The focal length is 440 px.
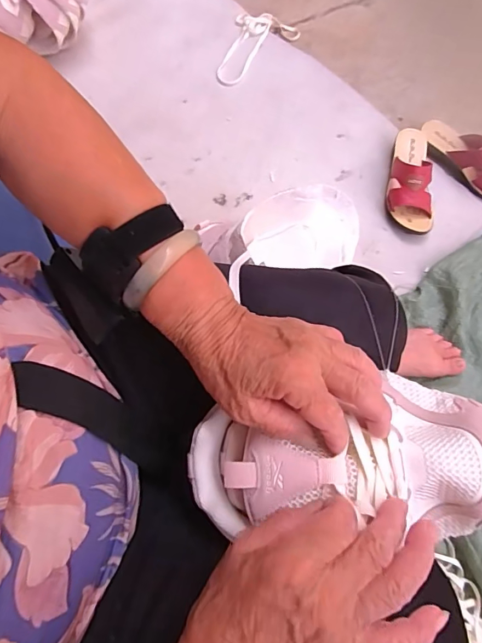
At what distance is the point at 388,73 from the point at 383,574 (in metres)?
1.030

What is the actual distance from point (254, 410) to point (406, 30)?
1.140 metres

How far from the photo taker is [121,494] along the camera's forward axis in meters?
0.336

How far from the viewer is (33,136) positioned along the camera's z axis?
24.1 cm

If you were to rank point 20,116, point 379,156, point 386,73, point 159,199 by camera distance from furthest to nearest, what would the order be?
point 386,73 > point 379,156 > point 159,199 > point 20,116

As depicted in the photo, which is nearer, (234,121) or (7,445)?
(7,445)

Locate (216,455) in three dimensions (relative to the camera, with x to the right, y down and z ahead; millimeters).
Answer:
(-15, 93, 330)

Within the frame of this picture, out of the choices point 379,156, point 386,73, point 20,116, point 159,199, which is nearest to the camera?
point 20,116

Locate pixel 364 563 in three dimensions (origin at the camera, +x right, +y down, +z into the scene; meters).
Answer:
(0.066, 0.123, 0.240)

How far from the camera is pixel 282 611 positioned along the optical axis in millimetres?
229

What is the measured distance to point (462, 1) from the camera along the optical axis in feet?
3.338

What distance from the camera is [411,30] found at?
0.994 metres

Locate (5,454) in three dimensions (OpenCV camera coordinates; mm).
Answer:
(-120, 65, 242)

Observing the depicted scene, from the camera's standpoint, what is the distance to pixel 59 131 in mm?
248

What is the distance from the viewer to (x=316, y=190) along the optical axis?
1.848ft

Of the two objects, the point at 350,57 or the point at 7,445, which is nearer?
the point at 7,445

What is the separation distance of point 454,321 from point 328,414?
22.66 inches

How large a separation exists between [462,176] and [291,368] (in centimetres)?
78.3

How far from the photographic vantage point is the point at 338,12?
982mm

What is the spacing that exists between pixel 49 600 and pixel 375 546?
181 mm

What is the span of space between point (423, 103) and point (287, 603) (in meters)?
0.999

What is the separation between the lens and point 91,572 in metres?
0.303

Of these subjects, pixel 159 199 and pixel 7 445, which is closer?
pixel 7 445
